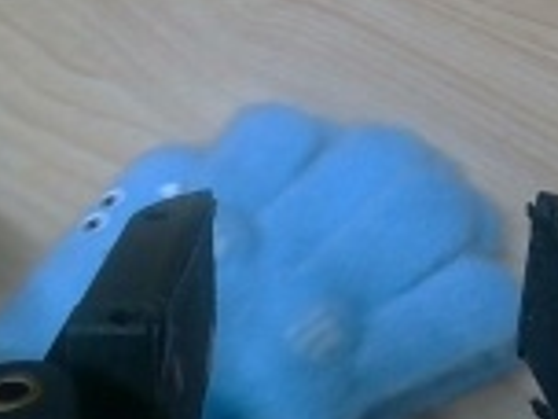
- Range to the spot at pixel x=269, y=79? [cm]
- 20.2 cm
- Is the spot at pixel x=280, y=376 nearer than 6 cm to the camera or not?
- No
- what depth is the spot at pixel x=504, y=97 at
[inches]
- 7.5 in
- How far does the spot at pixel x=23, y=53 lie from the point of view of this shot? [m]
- 0.217 m
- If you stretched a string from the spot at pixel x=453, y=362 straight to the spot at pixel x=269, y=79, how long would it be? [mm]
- 89 mm
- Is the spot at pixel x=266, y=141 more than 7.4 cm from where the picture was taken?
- Yes
